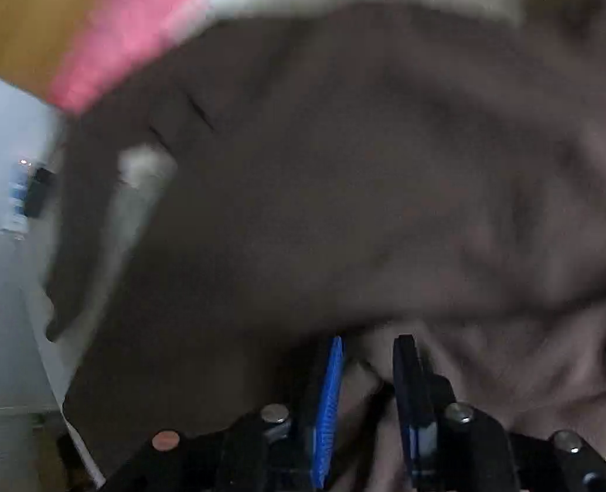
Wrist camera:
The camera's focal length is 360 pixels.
Seen from the camera, the spot at x=130, y=70 lies at a depth of 10.7 in.
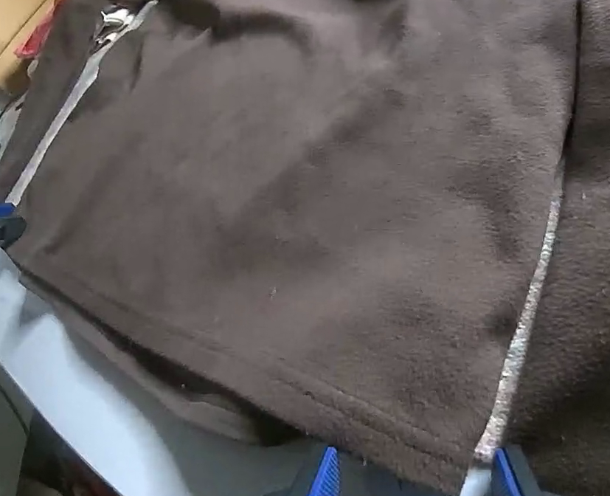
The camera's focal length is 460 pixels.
Seen from the camera, the spot at x=258, y=244 lies at a depth of 5.8 in.
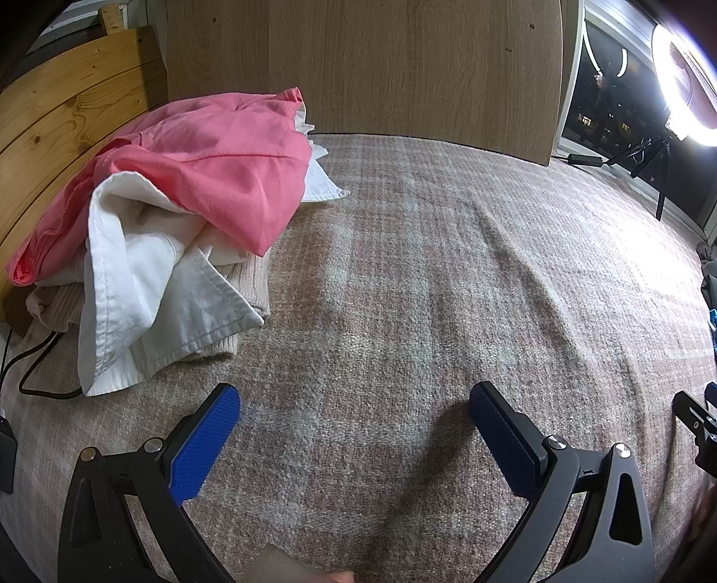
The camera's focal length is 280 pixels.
Seen from the camera, the spot at x=485, y=317 lies at a depth of 5.3 in.
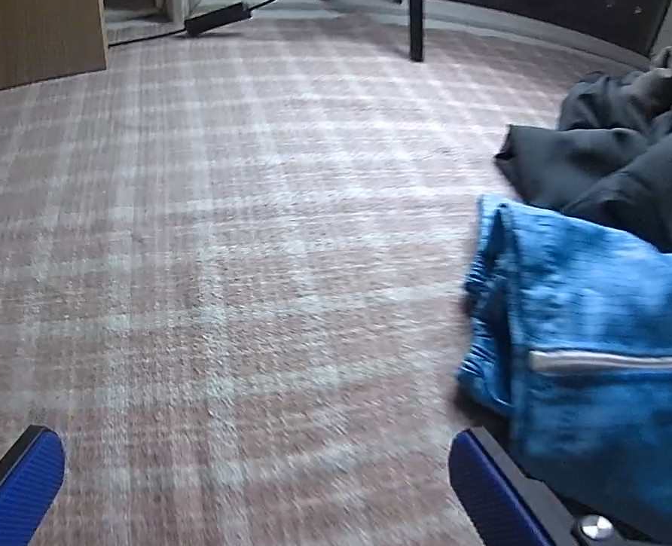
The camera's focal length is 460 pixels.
Seen from the camera, the spot at x=288, y=257 lies at a depth of 10.0 in.
